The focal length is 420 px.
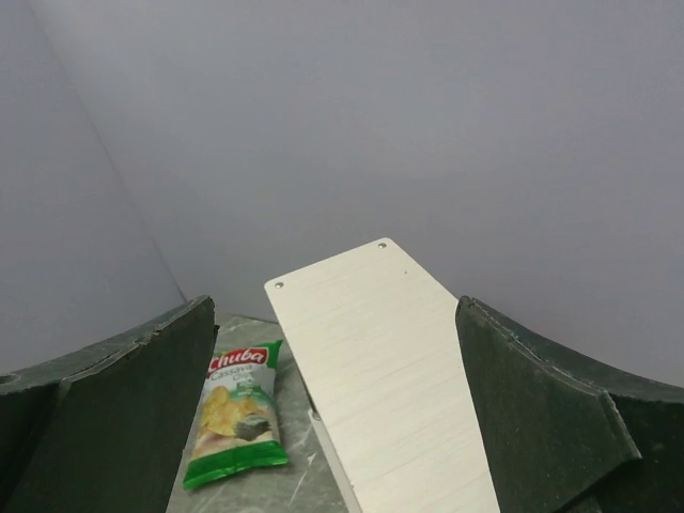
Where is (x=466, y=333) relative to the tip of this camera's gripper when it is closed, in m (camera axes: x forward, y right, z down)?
(-0.013, 0.043, 0.007)

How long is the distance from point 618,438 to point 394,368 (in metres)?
0.38

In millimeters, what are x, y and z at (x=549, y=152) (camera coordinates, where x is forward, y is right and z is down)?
(562, 269, -137)

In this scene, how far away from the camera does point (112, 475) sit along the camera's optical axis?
8.6 cm

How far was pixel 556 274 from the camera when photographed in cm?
66.2

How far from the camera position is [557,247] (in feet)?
2.08

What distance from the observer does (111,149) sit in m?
0.92

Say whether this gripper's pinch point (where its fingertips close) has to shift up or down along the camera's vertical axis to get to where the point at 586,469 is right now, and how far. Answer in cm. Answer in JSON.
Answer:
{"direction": "down", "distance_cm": 1.7}

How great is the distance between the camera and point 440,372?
413mm

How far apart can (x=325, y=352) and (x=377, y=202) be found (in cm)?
34.2

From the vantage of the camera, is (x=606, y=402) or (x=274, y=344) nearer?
(x=606, y=402)

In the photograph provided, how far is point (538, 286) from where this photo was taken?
27.21 inches

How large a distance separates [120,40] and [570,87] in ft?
2.43

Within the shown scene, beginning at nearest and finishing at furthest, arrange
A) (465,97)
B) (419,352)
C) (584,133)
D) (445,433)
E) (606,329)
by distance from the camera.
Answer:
(445,433) → (419,352) → (584,133) → (465,97) → (606,329)

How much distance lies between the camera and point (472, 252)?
0.71 m

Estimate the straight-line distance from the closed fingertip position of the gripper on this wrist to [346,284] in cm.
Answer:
40.8

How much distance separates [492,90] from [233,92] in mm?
427

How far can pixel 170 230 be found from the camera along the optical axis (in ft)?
3.32

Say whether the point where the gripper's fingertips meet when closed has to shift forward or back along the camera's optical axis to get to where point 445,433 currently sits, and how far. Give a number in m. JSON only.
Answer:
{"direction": "forward", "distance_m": 0.208}

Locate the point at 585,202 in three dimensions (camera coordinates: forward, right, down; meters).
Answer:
(0.578, 0.326, -0.072)

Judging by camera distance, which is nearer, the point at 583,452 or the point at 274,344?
the point at 583,452

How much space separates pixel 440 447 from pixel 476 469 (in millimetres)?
32

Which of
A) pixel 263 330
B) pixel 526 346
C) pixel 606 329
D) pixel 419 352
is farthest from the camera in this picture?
pixel 263 330

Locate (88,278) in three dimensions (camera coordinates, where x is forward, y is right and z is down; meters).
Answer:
(0.897, -0.564, 0.052)

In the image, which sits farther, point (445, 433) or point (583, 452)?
point (445, 433)

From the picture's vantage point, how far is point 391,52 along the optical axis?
578mm

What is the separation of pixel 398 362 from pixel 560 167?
0.35 meters
